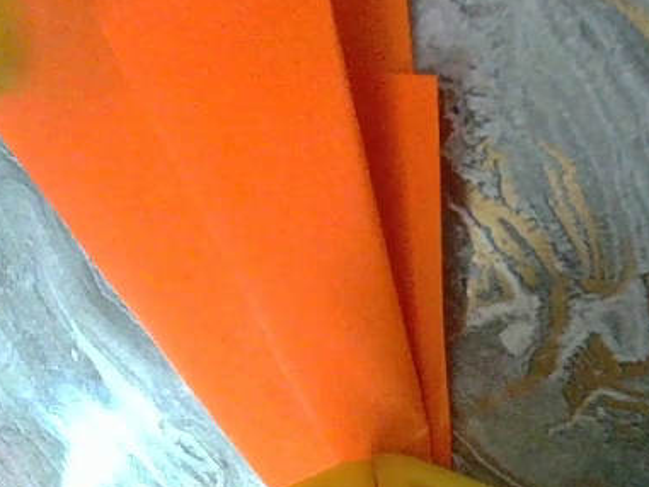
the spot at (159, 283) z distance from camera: 4.2 inches
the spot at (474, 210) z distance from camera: 2.9 inches
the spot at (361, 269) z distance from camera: 3.1 inches
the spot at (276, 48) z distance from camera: 2.9 inches
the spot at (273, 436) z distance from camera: 4.0 inches
